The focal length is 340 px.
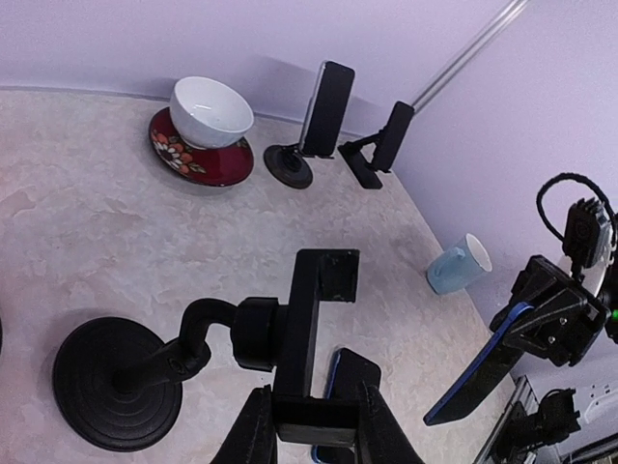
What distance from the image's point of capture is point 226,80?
529 millimetres

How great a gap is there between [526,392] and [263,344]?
0.82 metres

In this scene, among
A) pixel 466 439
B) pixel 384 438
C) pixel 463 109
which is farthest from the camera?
pixel 463 109

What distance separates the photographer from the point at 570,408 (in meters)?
0.41

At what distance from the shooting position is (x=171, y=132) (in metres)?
0.43

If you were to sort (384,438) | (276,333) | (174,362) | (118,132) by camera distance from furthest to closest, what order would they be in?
(118,132) → (174,362) → (276,333) → (384,438)

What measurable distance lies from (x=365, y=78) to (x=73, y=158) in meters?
0.58

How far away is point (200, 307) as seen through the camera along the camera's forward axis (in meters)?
0.13

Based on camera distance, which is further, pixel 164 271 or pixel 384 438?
pixel 164 271

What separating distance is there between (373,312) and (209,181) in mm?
292

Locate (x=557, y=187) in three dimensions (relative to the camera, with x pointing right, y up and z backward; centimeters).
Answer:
(54.6, 10.0, -61.1)

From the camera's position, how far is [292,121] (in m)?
0.68

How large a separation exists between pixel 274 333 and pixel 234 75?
0.53 metres

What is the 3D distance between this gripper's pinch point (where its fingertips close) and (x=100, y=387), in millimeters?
211

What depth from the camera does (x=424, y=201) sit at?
867mm

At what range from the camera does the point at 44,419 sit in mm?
181

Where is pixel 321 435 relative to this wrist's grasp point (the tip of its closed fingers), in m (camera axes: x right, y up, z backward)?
(0.002, 0.000, 0.019)

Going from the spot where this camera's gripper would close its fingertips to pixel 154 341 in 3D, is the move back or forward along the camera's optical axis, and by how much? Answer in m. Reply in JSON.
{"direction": "forward", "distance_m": 0.164}

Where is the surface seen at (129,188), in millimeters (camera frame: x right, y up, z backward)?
(-208, 52, -356)

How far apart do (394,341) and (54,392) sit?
1.404 ft

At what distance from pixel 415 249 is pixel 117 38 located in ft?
2.11

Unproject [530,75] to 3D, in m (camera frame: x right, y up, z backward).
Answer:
(0.515, 0.365, -0.622)

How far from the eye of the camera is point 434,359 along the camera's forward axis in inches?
19.79

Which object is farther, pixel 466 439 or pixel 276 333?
pixel 466 439

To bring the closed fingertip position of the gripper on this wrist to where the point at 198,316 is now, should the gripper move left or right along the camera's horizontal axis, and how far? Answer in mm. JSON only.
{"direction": "left", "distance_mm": 46}

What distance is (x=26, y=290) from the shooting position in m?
0.23

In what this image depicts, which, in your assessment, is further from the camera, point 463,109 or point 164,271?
point 463,109
